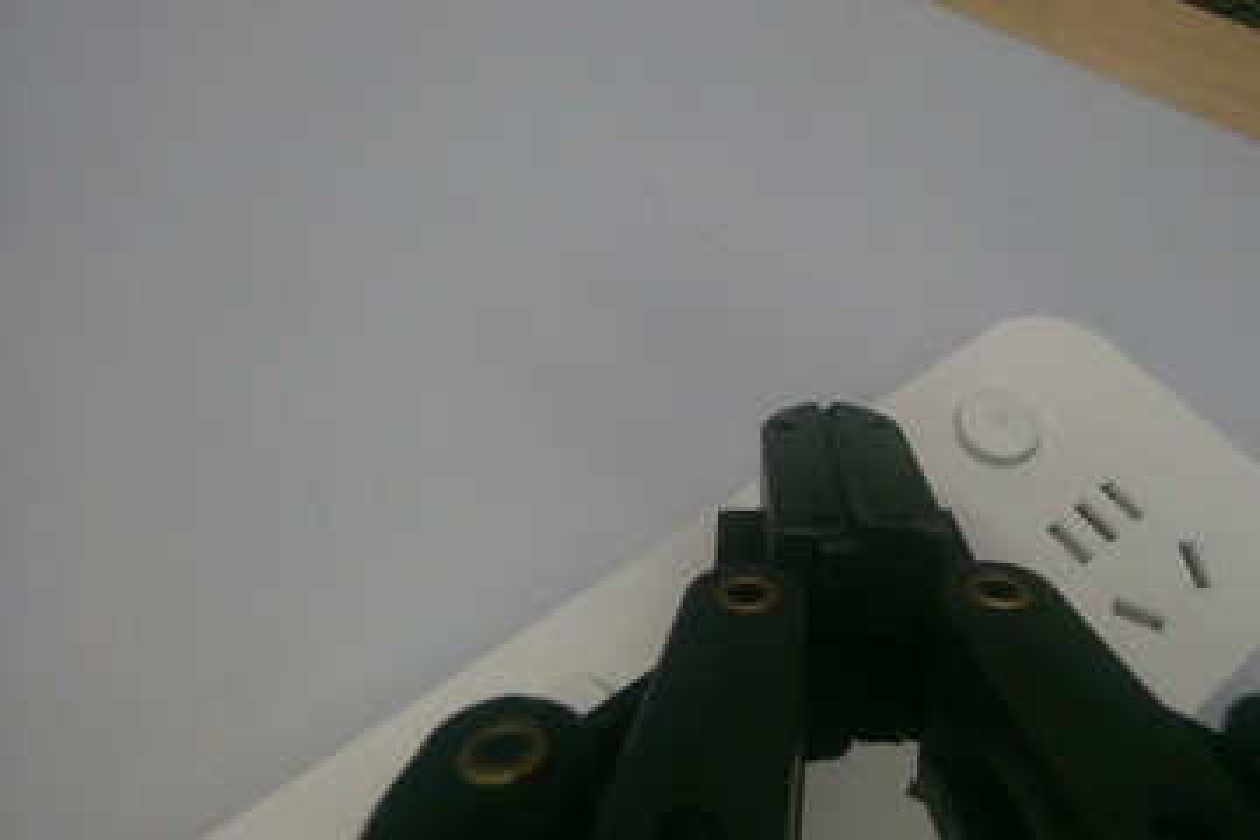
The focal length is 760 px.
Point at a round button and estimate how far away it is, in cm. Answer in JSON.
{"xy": [995, 418], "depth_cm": 12.8}
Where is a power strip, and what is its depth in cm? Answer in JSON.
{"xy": [1093, 484], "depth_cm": 12.4}
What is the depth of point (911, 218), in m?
0.197
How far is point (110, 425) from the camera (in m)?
0.163
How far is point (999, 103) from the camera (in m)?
0.223
